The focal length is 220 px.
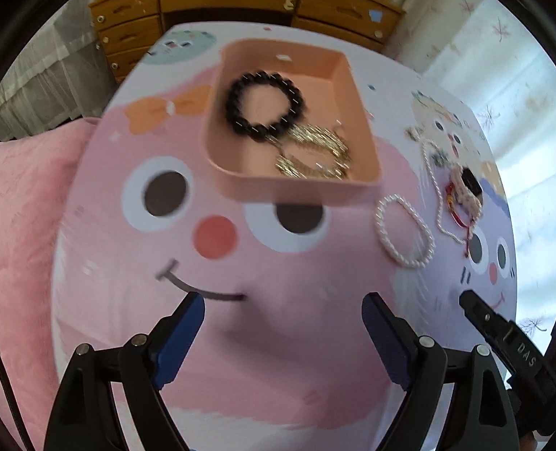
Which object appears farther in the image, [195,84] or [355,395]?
[195,84]

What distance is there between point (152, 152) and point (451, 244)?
0.329m

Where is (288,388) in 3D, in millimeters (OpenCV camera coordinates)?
(8, 126, 139)

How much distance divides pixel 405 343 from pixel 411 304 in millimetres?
136

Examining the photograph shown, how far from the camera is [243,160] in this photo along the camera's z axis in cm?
18.2

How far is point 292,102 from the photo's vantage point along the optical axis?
19.8 cm

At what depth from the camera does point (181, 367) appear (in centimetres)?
13.3

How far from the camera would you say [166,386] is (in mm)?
125

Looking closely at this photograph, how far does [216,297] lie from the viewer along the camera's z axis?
0.152 meters

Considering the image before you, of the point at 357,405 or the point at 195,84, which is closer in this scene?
the point at 357,405

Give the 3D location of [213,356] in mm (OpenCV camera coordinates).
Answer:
(-48, 97, 139)

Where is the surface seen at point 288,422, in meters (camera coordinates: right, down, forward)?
(0.008, 0.162, 0.130)

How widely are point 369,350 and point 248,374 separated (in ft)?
0.336

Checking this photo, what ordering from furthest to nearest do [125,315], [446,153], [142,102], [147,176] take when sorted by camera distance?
[446,153] → [142,102] → [147,176] → [125,315]

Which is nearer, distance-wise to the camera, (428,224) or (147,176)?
(147,176)

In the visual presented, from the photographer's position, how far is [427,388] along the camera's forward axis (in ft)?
0.139

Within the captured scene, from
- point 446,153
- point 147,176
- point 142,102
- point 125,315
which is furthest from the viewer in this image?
point 446,153

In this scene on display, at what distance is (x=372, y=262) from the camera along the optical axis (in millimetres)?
178

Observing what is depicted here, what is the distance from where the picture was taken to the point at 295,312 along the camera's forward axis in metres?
0.157

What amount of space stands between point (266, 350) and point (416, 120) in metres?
0.336

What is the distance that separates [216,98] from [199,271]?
0.137m

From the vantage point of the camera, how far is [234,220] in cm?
17.0

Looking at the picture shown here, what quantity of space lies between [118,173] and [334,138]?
21.0 centimetres
